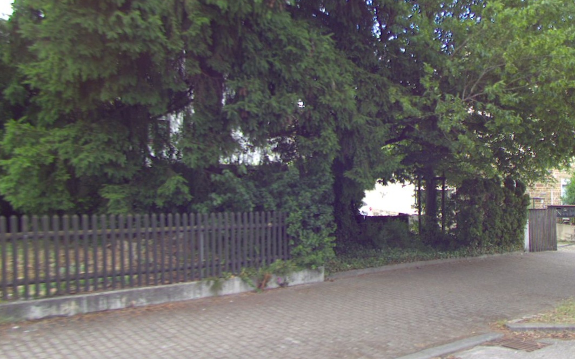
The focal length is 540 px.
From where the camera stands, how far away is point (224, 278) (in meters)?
7.74

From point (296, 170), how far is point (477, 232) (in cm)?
554

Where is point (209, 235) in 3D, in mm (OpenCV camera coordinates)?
(-1228, 846, 8499)

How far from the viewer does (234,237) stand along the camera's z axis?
7.81 metres

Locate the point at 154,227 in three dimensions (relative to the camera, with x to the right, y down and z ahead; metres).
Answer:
(-1.74, 0.61, 7.10)

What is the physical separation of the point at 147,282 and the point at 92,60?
2.79m

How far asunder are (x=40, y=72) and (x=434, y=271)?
7.49m

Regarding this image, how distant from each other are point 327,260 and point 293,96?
2942 mm

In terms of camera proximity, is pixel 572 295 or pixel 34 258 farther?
pixel 572 295

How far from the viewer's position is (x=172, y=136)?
7.85 meters

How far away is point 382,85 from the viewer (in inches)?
364

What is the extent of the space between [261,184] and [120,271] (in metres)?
2.93

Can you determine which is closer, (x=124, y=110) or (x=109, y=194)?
(x=109, y=194)

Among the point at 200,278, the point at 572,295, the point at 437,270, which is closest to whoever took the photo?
the point at 200,278

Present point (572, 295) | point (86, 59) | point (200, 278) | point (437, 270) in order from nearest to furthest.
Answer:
point (86, 59) < point (200, 278) < point (572, 295) < point (437, 270)

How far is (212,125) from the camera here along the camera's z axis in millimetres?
8022

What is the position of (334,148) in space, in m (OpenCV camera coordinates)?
(0.78, -0.49, 8.90)

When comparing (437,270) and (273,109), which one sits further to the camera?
(437,270)

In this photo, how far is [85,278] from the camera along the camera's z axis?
6569 mm

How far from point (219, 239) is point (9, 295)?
10.2ft

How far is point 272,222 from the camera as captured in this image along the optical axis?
27.1 ft

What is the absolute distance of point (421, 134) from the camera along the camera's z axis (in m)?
9.23

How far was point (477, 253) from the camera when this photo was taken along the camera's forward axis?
12.3 metres
